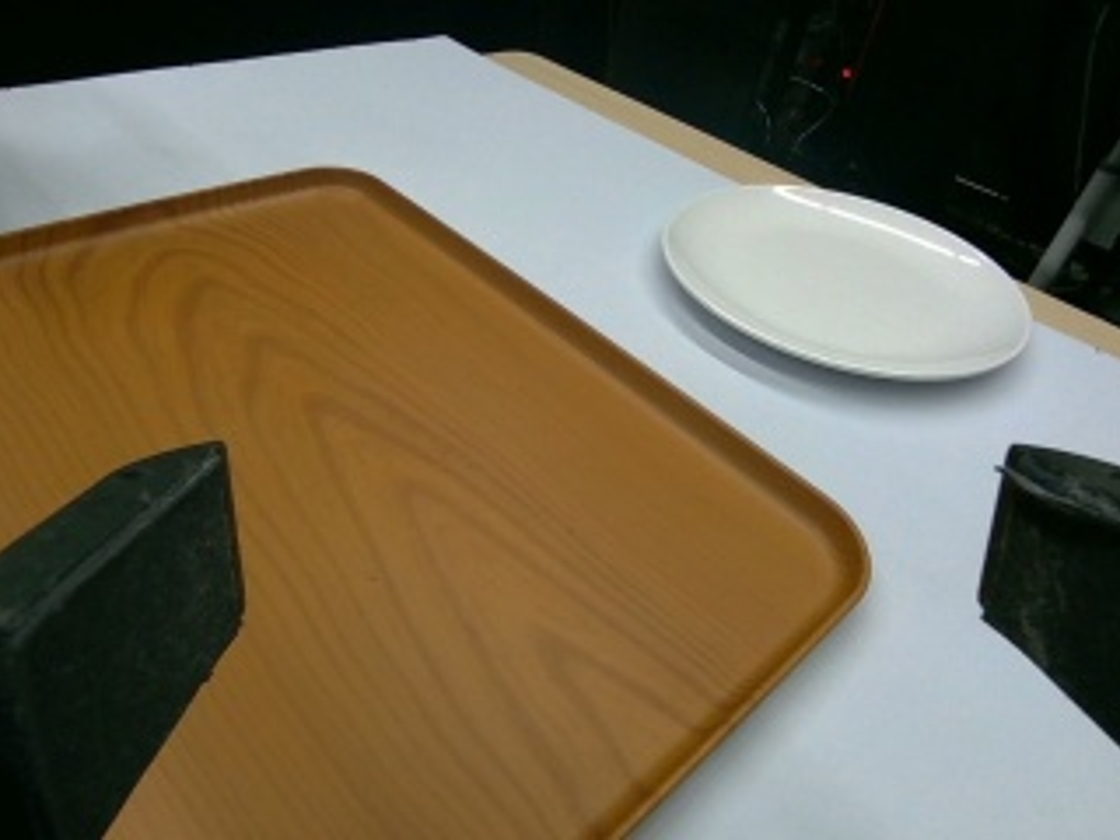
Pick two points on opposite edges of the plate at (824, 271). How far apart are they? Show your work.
Real span ≈ 19.7 cm
Edges: (665, 230), (1025, 333)
Apparent span = √((1025 − 665)² + (333 − 230)²) = 374 px
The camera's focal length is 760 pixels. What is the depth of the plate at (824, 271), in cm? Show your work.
Distance from the camera = focal length × real span ÷ apparent span = 760 × 19.7 ÷ 374 = 40.0 cm
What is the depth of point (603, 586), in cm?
26.1
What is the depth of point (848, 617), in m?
0.266
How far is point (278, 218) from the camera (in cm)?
42.3
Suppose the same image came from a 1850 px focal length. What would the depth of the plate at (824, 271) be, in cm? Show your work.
Distance from the camera = focal length × real span ÷ apparent span = 1850 × 19.7 ÷ 374 = 97.4 cm
